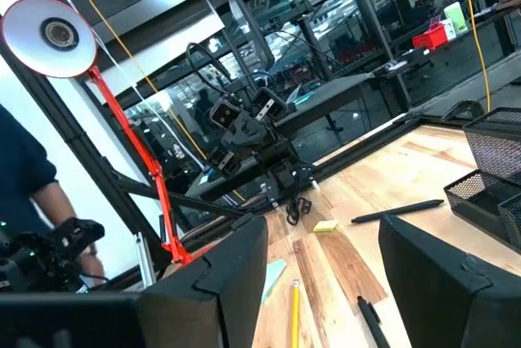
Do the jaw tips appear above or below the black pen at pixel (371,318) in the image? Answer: In the image, the jaw tips are above the black pen at pixel (371,318).
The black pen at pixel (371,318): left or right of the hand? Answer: Easy: right.
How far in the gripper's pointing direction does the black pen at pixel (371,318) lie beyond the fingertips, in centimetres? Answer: Approx. 15.1 centimetres.
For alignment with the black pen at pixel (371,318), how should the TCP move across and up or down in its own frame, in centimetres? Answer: Shift 6.5 centimetres right and 19.4 centimetres down.
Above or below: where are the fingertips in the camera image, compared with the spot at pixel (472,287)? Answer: In the camera image, the fingertips are above the spot at pixel (472,287).
